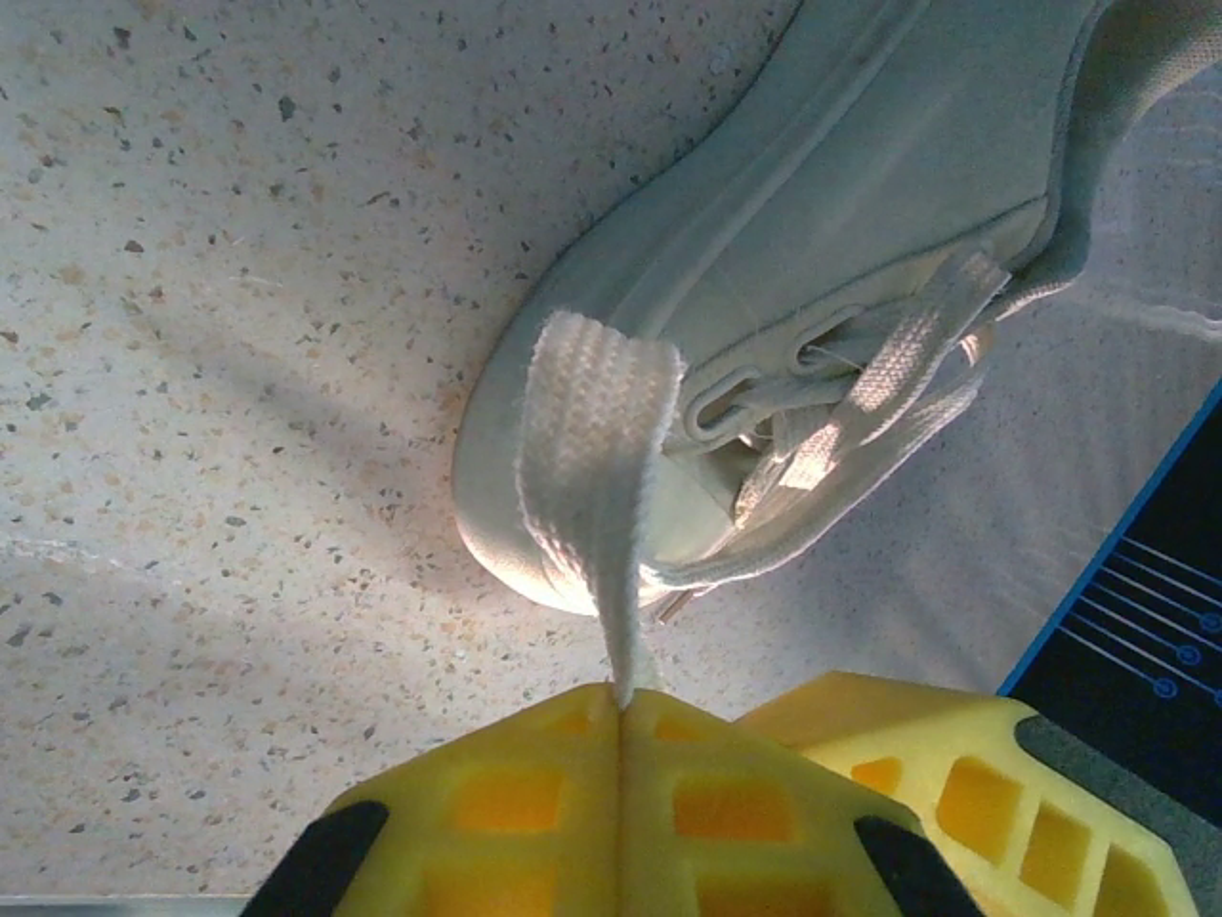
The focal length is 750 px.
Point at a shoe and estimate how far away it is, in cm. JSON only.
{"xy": [892, 191], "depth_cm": 17.5}
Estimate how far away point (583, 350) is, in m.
0.092
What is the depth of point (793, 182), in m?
0.177
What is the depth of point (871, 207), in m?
0.176
